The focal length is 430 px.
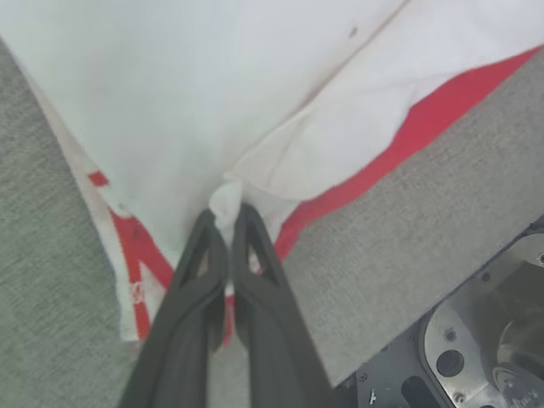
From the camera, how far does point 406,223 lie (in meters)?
0.15

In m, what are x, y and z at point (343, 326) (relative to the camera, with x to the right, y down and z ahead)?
(0.026, 0.044, 0.156)

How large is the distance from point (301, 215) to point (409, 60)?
2.19 inches

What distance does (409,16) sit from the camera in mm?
122

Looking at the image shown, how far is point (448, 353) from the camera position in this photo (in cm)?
41.7

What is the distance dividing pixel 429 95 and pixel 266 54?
0.181 feet

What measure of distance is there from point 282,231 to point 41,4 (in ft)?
0.29

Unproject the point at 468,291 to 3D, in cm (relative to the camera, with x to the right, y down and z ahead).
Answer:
(18.4, 8.2, 40.8)

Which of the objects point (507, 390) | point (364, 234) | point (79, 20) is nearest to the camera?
point (79, 20)

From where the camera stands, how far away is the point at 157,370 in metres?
0.06

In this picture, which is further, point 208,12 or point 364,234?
point 364,234

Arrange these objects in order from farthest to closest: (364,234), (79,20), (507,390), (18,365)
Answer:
(507,390)
(364,234)
(18,365)
(79,20)

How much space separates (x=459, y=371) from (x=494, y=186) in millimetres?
328

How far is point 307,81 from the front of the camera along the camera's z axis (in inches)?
4.72

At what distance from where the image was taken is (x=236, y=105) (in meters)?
0.12

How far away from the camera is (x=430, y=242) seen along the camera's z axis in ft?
0.52

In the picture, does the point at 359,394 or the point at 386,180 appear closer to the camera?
the point at 386,180

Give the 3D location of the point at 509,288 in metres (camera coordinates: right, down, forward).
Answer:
(0.226, 0.080, 0.414)

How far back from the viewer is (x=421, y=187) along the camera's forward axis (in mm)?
150

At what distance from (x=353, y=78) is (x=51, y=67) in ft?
0.27

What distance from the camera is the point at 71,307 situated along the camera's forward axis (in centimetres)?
12.3

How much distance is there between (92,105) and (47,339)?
0.07 meters

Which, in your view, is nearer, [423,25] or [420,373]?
[423,25]
